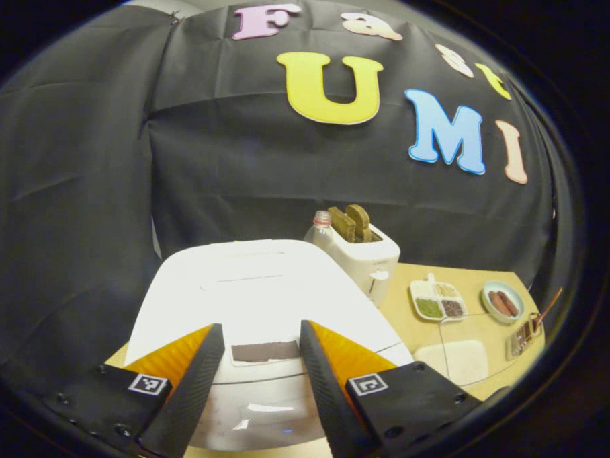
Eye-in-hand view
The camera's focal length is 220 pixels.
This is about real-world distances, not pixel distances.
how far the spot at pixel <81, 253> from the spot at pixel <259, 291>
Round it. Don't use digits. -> sixty-six centimetres
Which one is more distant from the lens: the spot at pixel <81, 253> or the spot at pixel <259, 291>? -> the spot at pixel <81, 253>
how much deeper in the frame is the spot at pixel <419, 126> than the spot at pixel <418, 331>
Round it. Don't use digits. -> twenty-one centimetres
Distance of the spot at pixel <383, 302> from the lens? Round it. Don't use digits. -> forty-eight centimetres
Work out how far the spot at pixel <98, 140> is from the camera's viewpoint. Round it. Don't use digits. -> thirty-nine centimetres
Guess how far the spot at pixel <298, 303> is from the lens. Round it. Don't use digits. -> twenty centimetres
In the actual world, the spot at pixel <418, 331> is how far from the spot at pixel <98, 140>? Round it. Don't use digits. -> one hundred ten centimetres
